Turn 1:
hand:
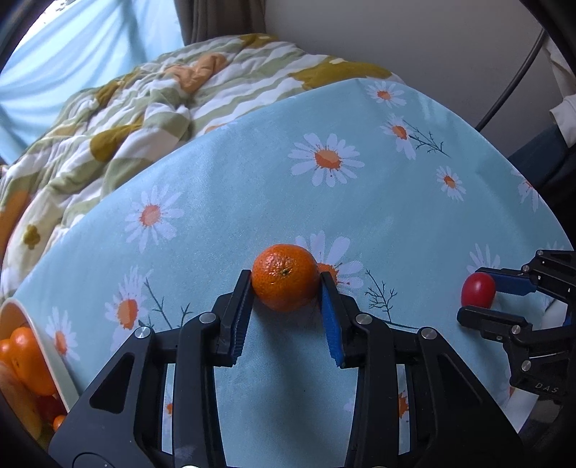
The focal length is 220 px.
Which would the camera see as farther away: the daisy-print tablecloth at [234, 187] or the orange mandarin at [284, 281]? the daisy-print tablecloth
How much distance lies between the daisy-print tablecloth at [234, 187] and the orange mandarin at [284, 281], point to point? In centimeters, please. 8.9 cm
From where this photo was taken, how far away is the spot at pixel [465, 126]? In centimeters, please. 17.5 cm
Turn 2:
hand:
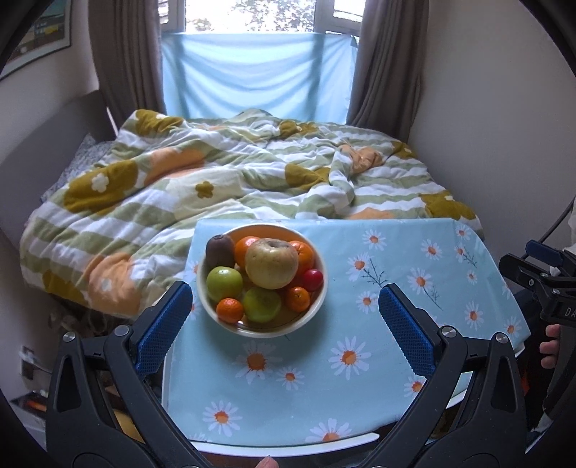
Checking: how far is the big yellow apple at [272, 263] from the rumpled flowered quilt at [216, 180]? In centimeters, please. 58.2 cm
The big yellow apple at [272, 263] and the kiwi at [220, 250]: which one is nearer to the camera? the big yellow apple
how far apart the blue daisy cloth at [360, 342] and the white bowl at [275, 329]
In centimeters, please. 13.3 cm
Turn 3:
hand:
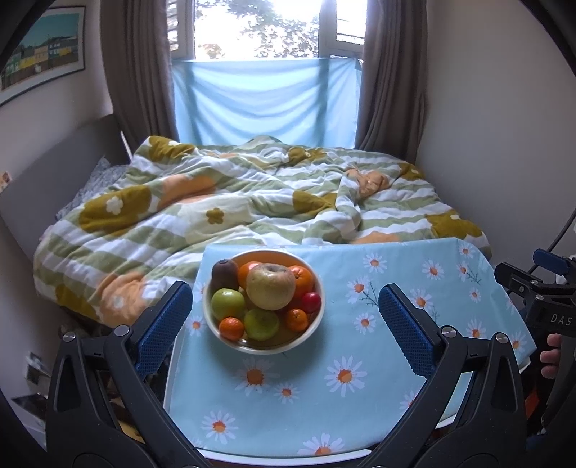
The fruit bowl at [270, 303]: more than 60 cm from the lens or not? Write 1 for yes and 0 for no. 0
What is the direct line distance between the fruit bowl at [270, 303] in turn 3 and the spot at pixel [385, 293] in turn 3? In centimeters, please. 21.0 cm
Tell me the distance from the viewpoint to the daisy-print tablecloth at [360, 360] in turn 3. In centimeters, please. 28.3 cm
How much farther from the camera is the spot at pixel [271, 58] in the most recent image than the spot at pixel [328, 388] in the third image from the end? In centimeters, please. 108.7 cm
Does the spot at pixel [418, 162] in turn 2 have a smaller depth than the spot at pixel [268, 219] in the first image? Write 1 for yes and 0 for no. 0
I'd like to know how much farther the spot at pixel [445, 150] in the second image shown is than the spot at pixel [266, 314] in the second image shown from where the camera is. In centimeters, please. 70.6 cm
